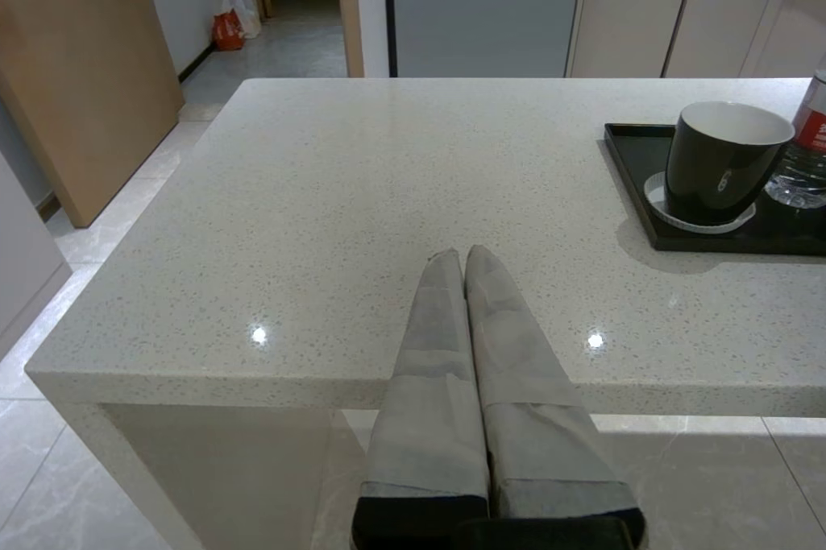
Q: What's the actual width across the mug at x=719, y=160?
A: 8.5cm
